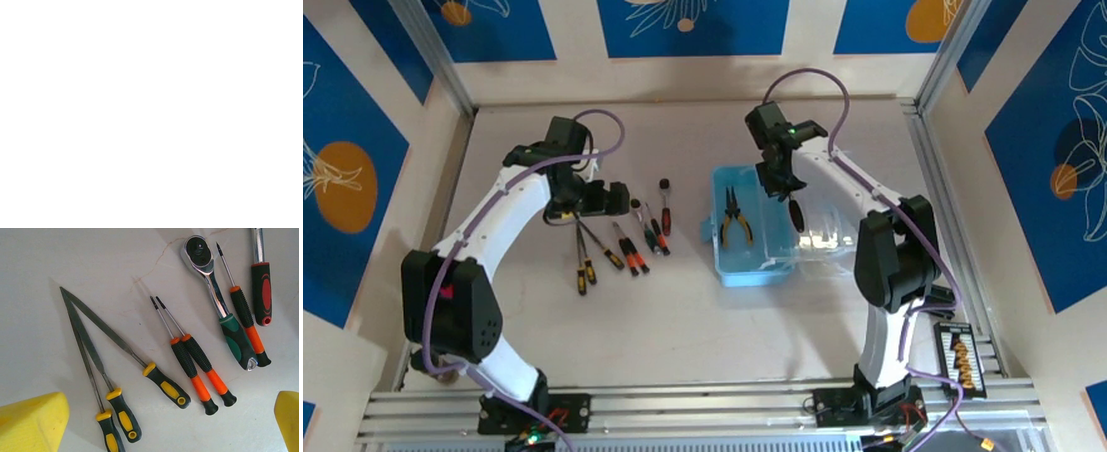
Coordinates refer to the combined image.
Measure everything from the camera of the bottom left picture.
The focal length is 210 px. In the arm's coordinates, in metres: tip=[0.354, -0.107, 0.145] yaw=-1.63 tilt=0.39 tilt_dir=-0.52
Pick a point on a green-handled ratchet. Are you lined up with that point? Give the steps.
Green-handled ratchet: pixel (236, 338)
Going straight down, the gripper lands at: (149, 348)
Offset right in the image ≈ 0.090 m
Offset up in the image ≈ 0.009 m
Image right, in the arm's axes = (cos(yaw), sin(yaw)) = (cos(-1.63), sin(-1.63)) = (-0.059, -0.998)
Image up, in the arm's axes = (-sin(yaw), cos(yaw)) = (0.998, -0.059)
Move = offset right × image right + offset up × image up = 0.090 × (-0.059, -0.998) + 0.009 × (0.998, -0.059) = (0.004, -0.090) m
New position = tip + move = (0.354, -0.107) + (0.004, -0.090) = (0.358, -0.197) m
Length of the move = √(0.004² + (-0.090)²) = 0.090 m
Lined up (within 0.02 m)? 0.090 ≥ 0.02, so no
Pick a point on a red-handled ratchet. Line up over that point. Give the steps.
Red-handled ratchet: pixel (260, 279)
Going straight down, the gripper lands at: (149, 348)
Offset right in the image ≈ 0.115 m
Offset up in the image ≈ 0.069 m
Image right, in the arm's axes = (cos(yaw), sin(yaw)) = (cos(-1.63), sin(-1.63)) = (-0.059, -0.998)
Image up, in the arm's axes = (-sin(yaw), cos(yaw)) = (0.998, -0.059)
Move = offset right × image right + offset up × image up = 0.115 × (-0.059, -0.998) + 0.069 × (0.998, -0.059) = (0.062, -0.119) m
New position = tip + move = (0.354, -0.107) + (0.062, -0.119) = (0.416, -0.226) m
Length of the move = √(0.062² + (-0.119)²) = 0.134 m
Lined up before the move (within 0.02 m)? 0.134 ≥ 0.02, so no
